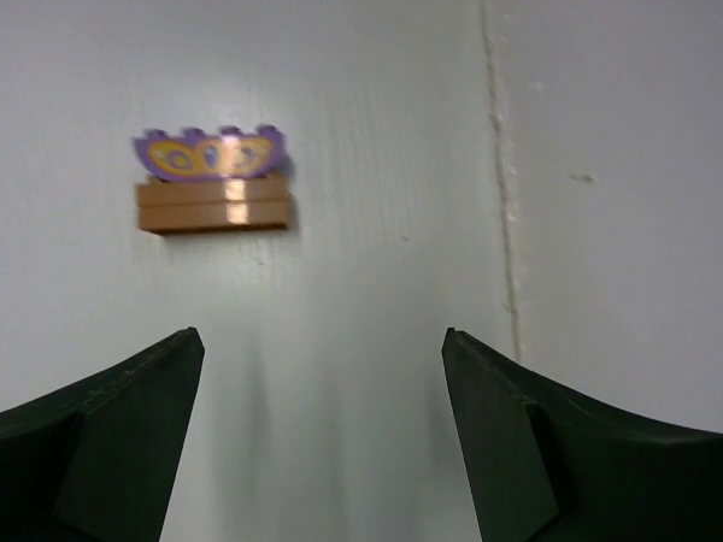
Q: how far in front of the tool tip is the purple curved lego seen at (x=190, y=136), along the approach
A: 3.7 in
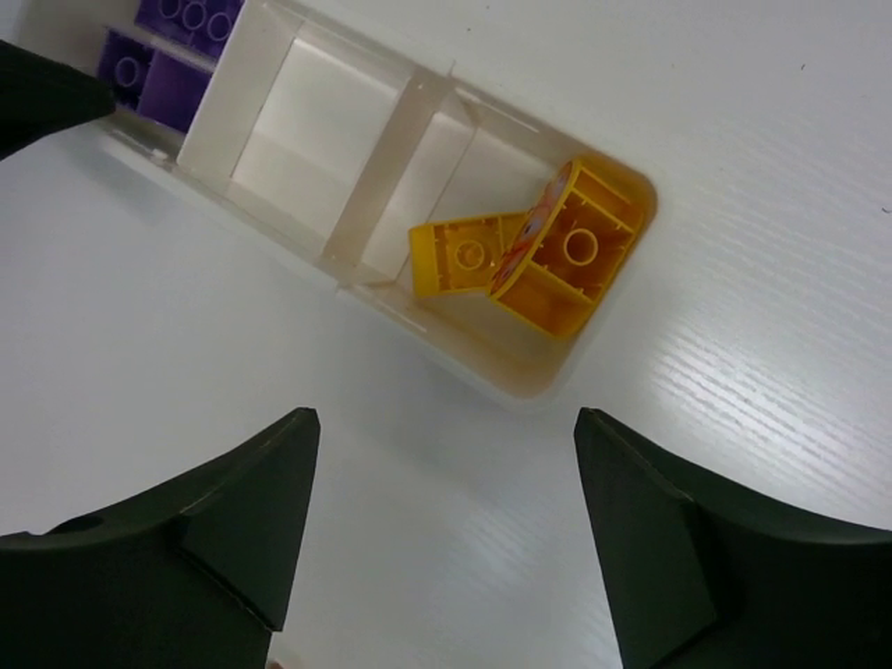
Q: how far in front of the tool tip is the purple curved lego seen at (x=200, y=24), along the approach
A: 8.2 in
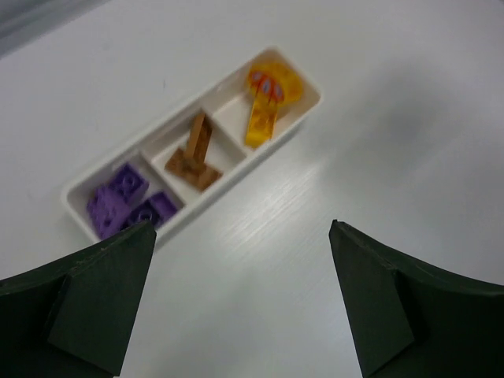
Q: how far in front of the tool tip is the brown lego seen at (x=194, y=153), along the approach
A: 6.8 in
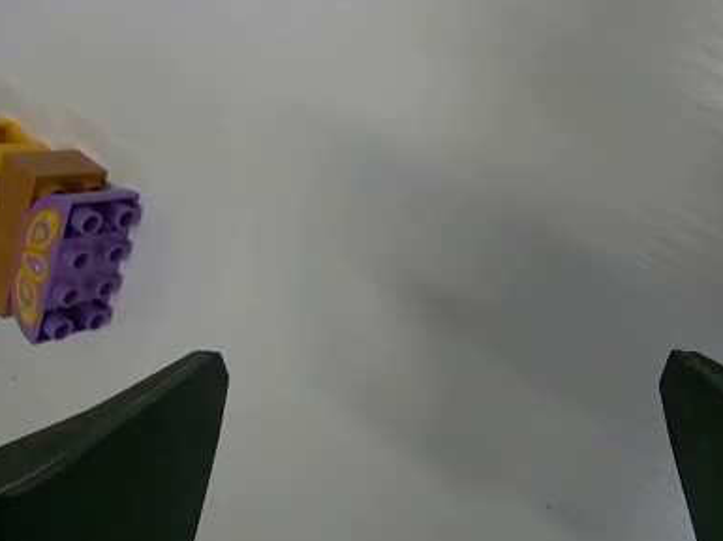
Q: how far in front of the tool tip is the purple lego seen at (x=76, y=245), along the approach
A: 3.9 in
